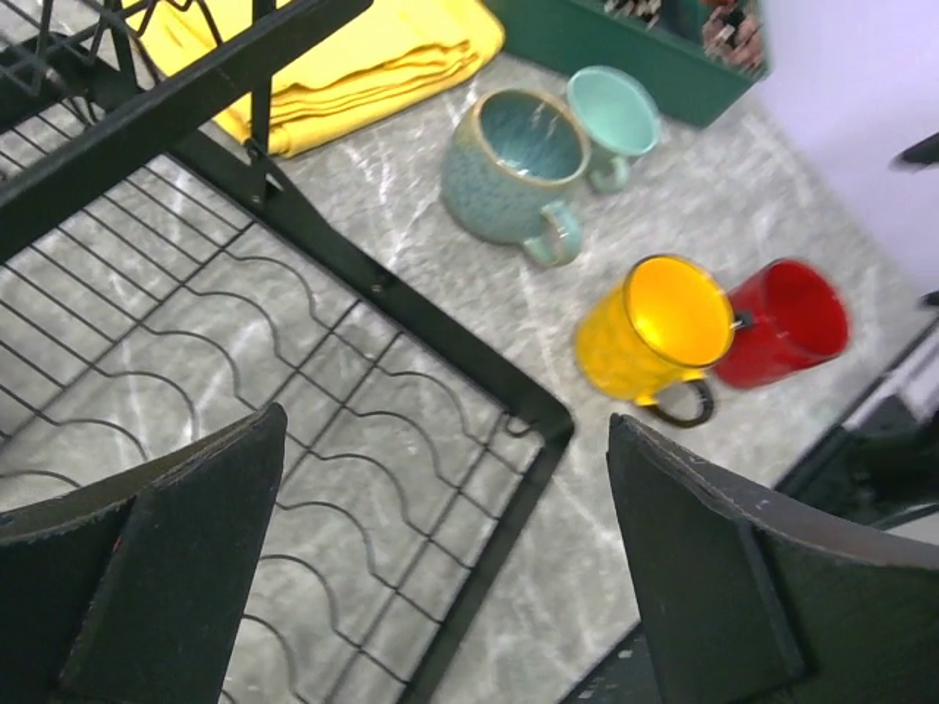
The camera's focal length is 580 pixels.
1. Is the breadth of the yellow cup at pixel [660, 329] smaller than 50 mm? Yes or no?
no
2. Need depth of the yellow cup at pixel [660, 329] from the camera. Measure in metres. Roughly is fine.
0.47 m
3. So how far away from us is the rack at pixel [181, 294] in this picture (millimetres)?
379 mm
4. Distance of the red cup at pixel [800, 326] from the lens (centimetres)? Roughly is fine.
48 cm
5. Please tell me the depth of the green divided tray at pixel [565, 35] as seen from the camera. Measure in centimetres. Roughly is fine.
54 cm
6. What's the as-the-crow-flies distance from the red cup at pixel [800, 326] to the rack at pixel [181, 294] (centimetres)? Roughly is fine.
48 cm
